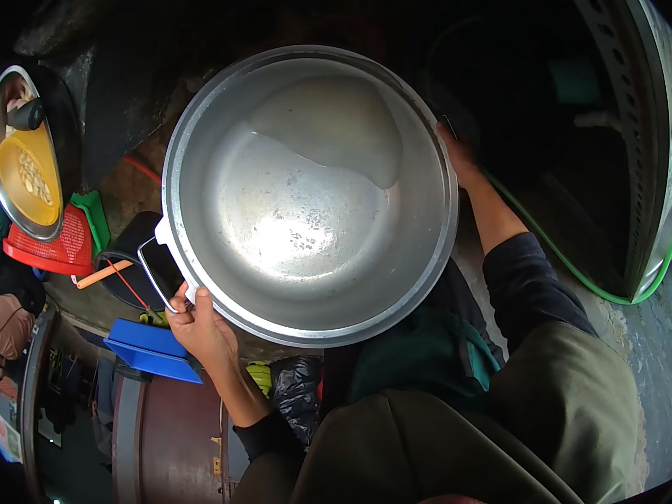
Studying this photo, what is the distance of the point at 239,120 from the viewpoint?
42.4cm

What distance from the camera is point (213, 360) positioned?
0.276m

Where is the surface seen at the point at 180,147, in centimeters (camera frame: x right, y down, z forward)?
(-20.8, -14.0, 27.9)

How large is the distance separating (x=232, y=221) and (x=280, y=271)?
0.452 feet

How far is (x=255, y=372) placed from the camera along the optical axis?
1.698 m

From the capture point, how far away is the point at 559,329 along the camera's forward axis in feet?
0.465

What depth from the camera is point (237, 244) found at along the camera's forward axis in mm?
472

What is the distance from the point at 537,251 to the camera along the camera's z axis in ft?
0.844

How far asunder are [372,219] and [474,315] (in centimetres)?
30.2

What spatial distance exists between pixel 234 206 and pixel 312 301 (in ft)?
0.776

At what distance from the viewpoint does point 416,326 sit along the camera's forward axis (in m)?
0.386

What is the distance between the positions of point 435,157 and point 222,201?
41.5cm

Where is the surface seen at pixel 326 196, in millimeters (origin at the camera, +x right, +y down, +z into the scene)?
(-20, -117, 535)

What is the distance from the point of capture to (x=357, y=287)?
0.531 metres

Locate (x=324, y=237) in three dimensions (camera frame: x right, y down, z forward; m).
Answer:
(-0.023, -0.031, 0.537)

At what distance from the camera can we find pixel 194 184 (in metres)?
0.381

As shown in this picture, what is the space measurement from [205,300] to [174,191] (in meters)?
0.147
